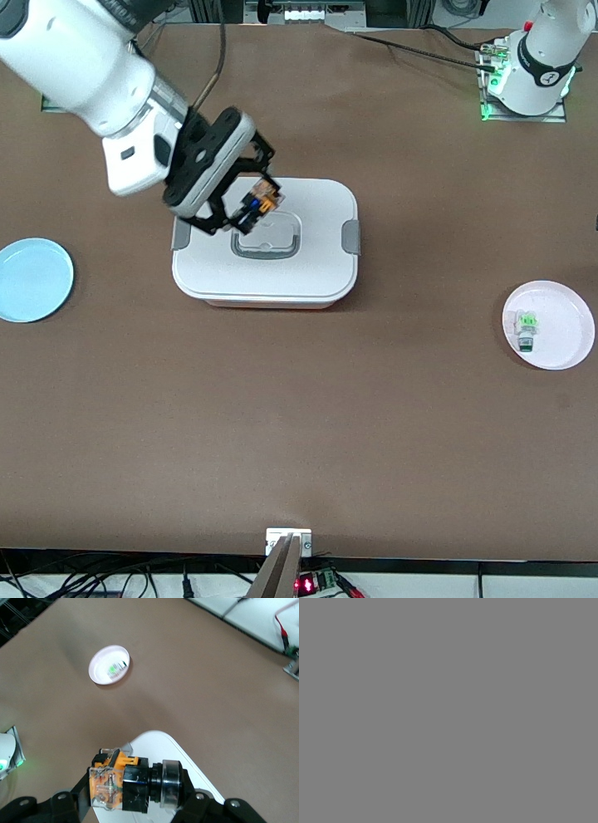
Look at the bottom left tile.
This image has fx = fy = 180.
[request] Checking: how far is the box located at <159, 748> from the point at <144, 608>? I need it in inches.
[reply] Roughly 27.2 in.
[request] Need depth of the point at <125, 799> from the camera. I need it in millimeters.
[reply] Depth: 124 mm.
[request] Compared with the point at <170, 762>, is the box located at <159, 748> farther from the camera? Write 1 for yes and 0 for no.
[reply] 1
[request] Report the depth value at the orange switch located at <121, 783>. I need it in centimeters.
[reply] That's 12.4 cm.
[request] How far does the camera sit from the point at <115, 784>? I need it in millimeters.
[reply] Looks like 124 mm.
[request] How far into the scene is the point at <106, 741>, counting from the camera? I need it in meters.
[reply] The point at <106, 741> sits about 0.631 m away.
